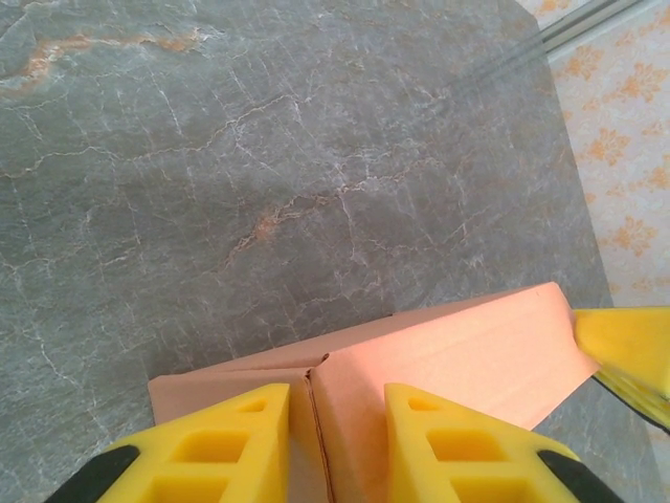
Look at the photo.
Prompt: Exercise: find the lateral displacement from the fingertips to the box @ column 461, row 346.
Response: right: 1.5 inches

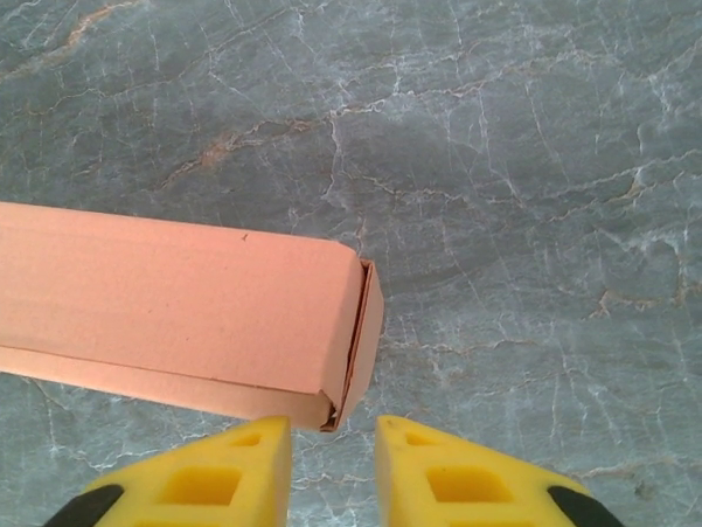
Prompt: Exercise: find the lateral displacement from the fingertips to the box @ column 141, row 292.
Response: left: 1.8 inches

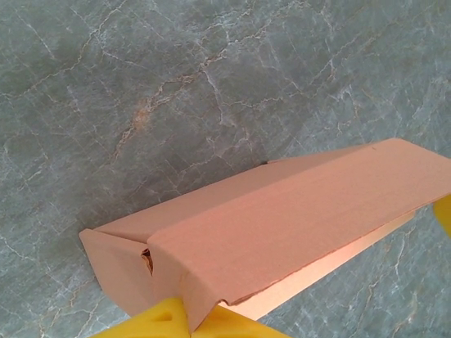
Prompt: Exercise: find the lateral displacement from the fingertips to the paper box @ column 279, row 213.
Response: right: 1.2 inches

